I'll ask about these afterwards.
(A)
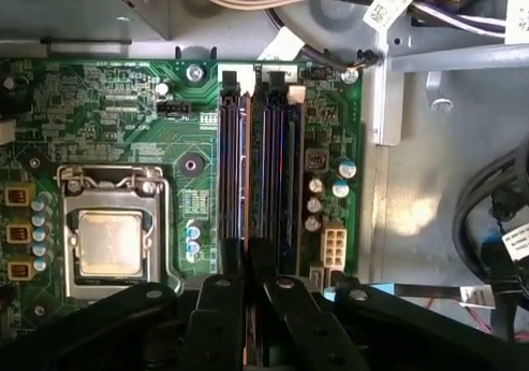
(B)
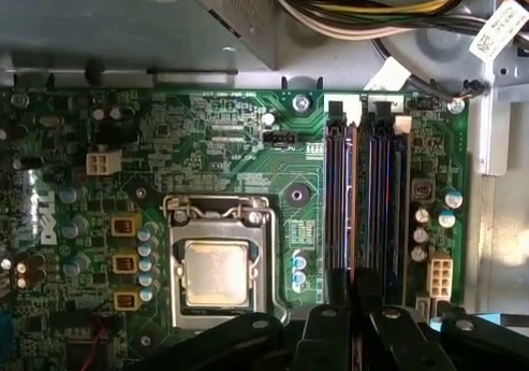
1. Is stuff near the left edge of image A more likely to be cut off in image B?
no
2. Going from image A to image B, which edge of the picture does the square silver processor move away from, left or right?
left
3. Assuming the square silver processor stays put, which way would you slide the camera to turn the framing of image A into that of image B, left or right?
left
